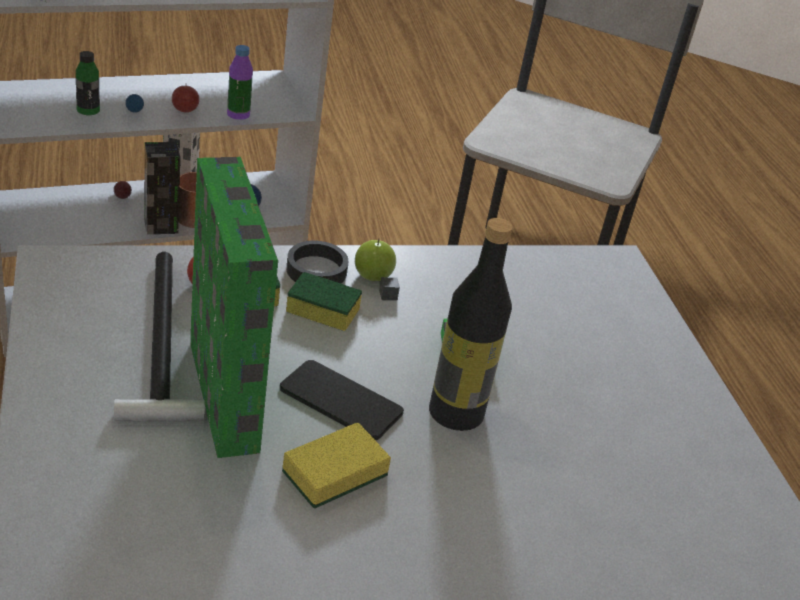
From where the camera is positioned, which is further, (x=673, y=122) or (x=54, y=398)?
(x=673, y=122)

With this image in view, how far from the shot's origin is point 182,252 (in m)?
1.696

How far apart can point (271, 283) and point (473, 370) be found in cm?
31.5

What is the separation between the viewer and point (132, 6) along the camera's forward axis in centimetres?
219.8

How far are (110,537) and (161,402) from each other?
7.96 inches

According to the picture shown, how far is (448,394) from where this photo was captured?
143.7cm

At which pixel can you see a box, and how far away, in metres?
(231, 304), 1.225 metres

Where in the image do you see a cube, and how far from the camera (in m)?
(389, 288), 1.660 m

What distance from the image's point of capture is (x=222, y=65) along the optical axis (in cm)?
395.6

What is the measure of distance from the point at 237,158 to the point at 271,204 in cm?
137.6

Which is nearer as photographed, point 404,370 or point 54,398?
point 54,398

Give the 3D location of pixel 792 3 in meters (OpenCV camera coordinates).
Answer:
(1.554, -1.174, 4.403)

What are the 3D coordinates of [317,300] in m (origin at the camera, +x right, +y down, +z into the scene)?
(-0.118, 0.001, 1.589)

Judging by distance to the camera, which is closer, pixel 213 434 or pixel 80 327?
pixel 213 434

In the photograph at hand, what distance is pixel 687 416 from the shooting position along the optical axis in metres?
1.556

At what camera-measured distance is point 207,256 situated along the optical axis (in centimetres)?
132.9

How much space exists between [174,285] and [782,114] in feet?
10.832

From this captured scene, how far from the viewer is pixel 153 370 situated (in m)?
1.444

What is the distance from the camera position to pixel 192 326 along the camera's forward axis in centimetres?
149.4
